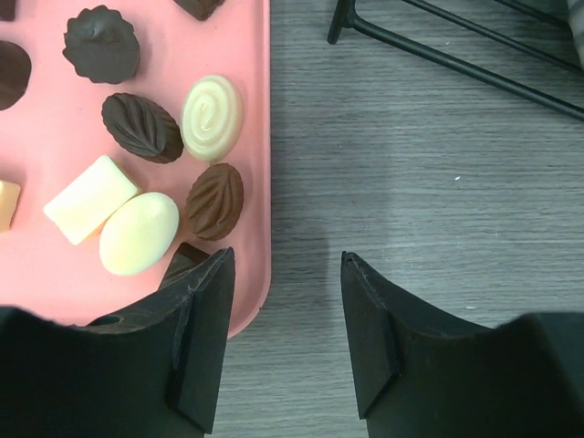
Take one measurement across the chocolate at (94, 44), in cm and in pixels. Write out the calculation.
Actual size ≈ 2.7 cm
Edges: (66, 44), (138, 44)
Size in the image = 138 - 66 = 72 px
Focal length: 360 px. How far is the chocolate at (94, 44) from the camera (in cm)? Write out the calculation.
Depth = focal length × actual size / size in the image = 360 × 2.7 / 72 = 13.5 cm
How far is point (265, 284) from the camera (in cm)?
15.7
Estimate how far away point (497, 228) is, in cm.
17.5
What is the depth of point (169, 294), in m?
0.10
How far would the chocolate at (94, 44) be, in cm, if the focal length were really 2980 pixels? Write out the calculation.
Depth = focal length × actual size / size in the image = 2980 × 2.7 / 72 = 111.8 cm
